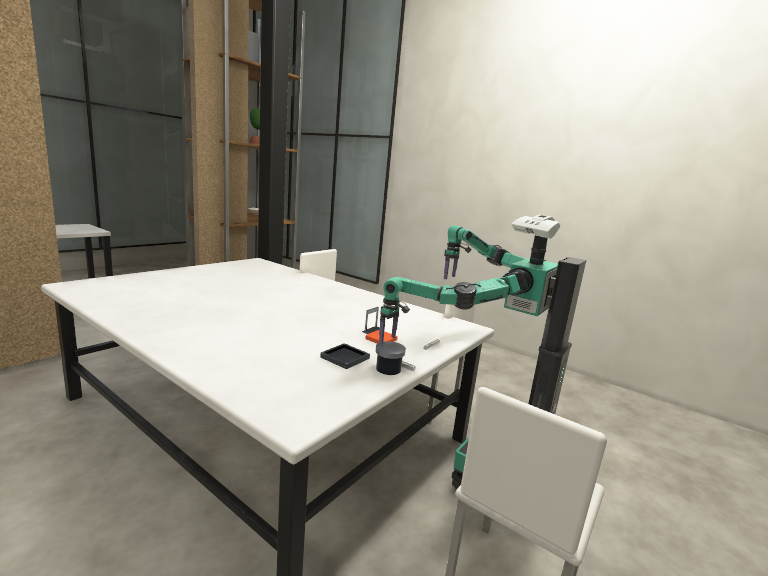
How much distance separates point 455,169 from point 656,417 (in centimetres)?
273.5

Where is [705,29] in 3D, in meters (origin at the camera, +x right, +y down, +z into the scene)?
(2.230, -1.793, 2.885)

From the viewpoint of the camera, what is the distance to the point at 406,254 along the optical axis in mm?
4662

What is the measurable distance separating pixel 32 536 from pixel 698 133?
446.8 cm

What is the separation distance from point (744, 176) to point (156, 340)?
380.4cm

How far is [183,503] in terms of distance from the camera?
1.941m

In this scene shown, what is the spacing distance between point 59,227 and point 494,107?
439.9 cm

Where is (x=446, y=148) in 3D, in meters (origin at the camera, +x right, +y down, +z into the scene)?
(0.627, -1.400, 4.172)

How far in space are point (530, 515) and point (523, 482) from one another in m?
0.111

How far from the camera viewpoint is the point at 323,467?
2.263 metres

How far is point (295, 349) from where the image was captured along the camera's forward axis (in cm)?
191.6

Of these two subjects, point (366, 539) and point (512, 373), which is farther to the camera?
point (512, 373)

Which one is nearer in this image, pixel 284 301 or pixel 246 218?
pixel 284 301

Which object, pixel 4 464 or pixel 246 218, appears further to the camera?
pixel 246 218

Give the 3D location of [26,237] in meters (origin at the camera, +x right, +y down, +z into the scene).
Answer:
(-2.422, -0.342, 2.818)

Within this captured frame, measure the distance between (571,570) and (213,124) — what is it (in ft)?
13.713

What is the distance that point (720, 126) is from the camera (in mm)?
2919

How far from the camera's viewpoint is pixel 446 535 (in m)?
1.908

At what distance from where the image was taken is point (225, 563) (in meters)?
1.674

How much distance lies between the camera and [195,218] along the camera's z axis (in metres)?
4.040

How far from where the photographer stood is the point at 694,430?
9.835ft

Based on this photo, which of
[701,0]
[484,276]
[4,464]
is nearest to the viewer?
[4,464]

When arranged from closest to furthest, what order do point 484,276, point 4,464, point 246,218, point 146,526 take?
point 146,526 → point 4,464 → point 484,276 → point 246,218
